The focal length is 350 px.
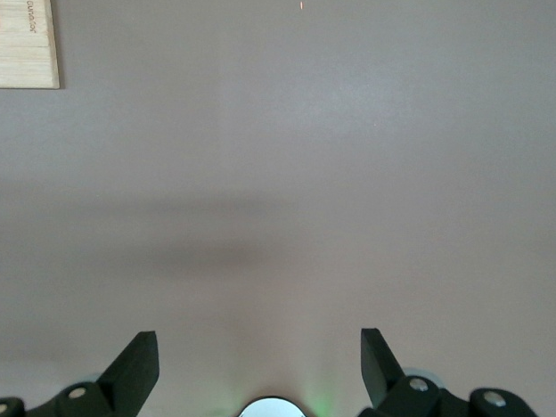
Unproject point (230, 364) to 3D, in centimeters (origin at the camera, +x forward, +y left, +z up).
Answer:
(69.6, 9.7, -31.7)

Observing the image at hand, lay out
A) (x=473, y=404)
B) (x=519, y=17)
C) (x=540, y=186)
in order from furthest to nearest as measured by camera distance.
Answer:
(x=540, y=186)
(x=519, y=17)
(x=473, y=404)

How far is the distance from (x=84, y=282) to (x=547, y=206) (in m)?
0.880

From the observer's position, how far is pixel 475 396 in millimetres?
97

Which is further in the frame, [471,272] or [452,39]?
[471,272]

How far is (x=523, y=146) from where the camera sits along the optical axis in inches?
23.46

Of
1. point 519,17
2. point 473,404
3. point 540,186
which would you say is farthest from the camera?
point 540,186

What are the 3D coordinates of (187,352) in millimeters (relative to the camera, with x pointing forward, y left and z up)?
(693, 182, -290)

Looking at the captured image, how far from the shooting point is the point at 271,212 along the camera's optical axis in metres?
0.631

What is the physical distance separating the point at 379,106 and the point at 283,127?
168mm

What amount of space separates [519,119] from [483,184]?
0.125 meters

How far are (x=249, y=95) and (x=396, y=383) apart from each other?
55.0 cm

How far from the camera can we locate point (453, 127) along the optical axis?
1.945ft

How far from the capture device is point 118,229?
0.645 m

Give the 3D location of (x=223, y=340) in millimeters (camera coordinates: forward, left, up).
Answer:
(686, 109, -264)

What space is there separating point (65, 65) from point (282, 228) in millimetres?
468

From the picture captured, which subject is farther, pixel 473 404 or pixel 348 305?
pixel 348 305

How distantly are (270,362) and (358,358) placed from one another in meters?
0.178

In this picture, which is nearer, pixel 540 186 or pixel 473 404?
pixel 473 404

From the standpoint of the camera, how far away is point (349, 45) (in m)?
0.571

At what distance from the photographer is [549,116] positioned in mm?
584

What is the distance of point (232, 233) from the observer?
641mm

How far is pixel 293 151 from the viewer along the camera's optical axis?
609 mm
